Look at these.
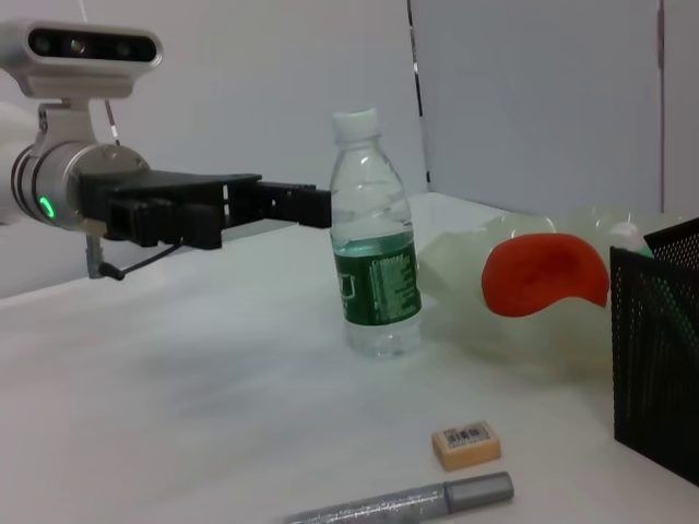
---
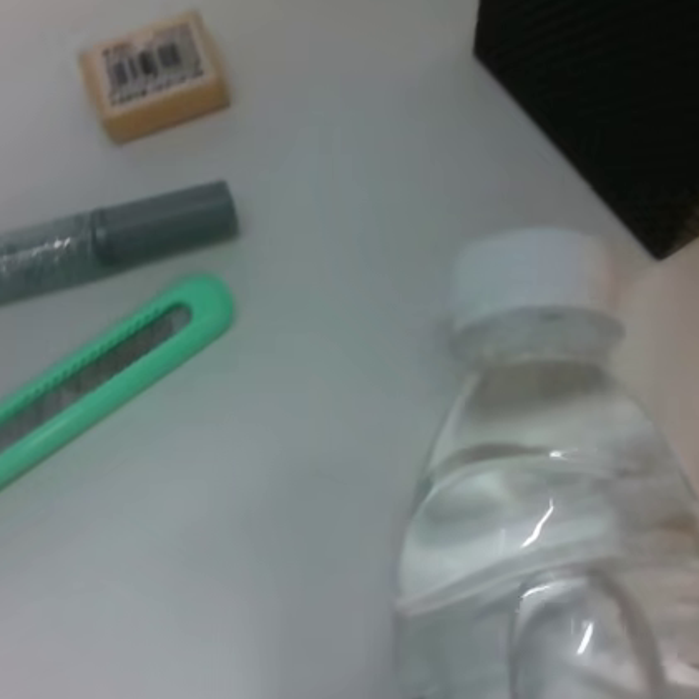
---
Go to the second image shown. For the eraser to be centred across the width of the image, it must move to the right.
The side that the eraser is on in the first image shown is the right.
